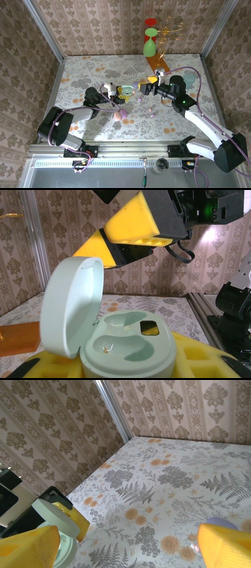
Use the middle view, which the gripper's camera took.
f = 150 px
Depth of the mint charging case at (129,344) from the viewer (inches)?
Approx. 2.5 inches
Of the spot at pixel (193,236) and the spot at pixel (143,331), is the latter farther from the camera? True or false?
False
please estimate depth for the spot at pixel (197,329)
Use inches.
Approx. 18.7 inches
Say the depth of the spot at pixel (233,208). Use inches.
Approx. 9.1 inches
